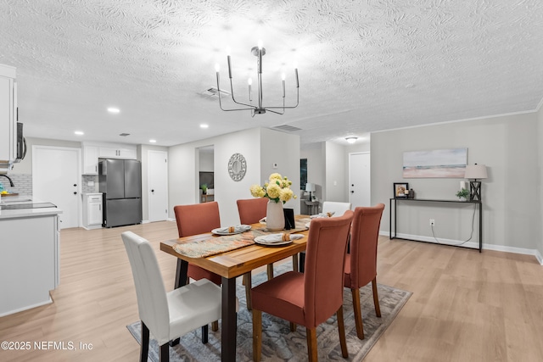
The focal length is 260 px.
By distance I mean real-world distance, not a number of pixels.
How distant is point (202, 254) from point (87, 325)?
4.45 feet

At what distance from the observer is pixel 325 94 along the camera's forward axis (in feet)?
10.4

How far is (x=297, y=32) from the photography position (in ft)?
6.02

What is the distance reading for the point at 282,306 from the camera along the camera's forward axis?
1.57 metres

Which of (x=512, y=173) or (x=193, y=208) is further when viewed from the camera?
(x=512, y=173)

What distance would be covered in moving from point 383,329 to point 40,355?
2468 mm

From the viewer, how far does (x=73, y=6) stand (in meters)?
1.53

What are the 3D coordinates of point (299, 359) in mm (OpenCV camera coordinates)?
(187, 1169, 1720)

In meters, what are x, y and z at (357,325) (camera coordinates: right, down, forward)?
(0.63, 1.07, 1.93)

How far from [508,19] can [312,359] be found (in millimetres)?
2422

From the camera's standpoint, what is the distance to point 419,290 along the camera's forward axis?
2.76 meters

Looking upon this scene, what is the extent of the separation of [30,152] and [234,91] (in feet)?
19.0

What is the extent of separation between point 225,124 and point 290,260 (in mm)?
2624

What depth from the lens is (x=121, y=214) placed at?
6.66 meters

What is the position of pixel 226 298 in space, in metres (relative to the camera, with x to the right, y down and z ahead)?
(-0.25, 0.66, 1.47)

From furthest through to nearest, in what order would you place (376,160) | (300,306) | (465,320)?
(376,160) → (465,320) → (300,306)

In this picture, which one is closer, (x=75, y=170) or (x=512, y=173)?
(x=512, y=173)

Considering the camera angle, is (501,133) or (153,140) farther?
(153,140)

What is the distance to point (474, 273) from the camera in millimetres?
3240

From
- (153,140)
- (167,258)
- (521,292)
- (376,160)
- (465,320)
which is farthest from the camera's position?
(153,140)

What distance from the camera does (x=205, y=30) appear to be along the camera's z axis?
1.79 metres

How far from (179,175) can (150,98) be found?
4323mm

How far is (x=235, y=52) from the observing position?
2105 millimetres
